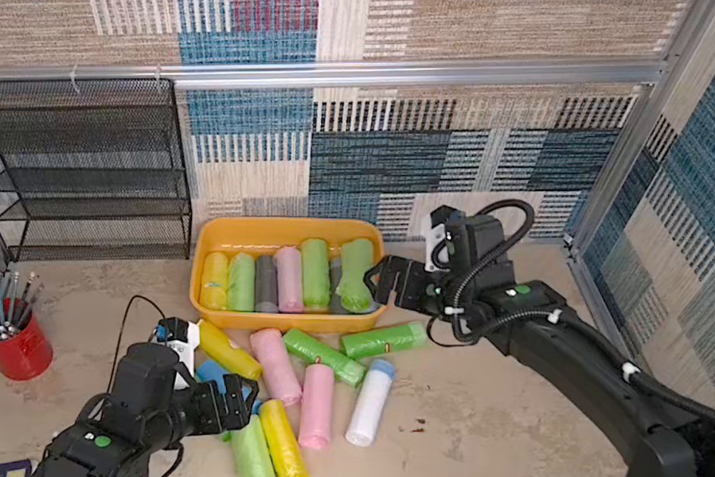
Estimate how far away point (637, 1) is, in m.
0.896
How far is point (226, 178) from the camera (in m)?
1.148
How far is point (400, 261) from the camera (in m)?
0.807
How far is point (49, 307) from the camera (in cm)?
114.9
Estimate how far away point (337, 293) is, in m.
1.074
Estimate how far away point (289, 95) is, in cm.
101.4
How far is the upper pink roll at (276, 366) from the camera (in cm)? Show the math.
Actual size ~ 15.2 cm
Opposite edges: (259, 327), (293, 406)
Size in pixels = sqrt((293 - 259)**2 + (406 - 327)**2) = 86 px
Focal length ~ 600 px
Depth = focal length * actual size / size in pixels = 600 * 15.2 / 86 = 106.0 cm
